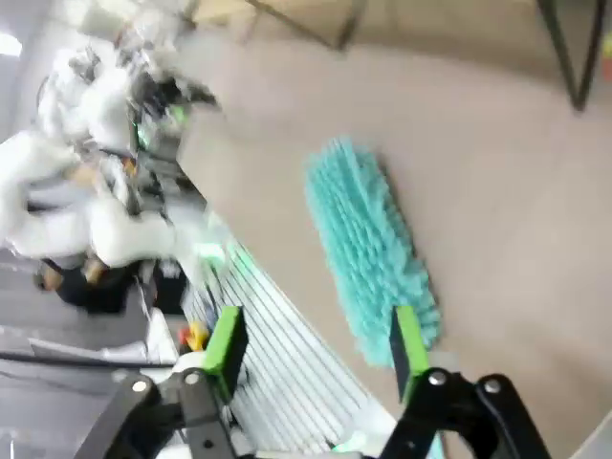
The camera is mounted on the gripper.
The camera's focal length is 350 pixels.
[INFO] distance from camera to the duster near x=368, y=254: 391 millimetres.
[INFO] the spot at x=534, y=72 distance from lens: 285 millimetres.
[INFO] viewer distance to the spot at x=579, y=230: 247 millimetres.
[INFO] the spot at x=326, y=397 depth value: 642 millimetres.
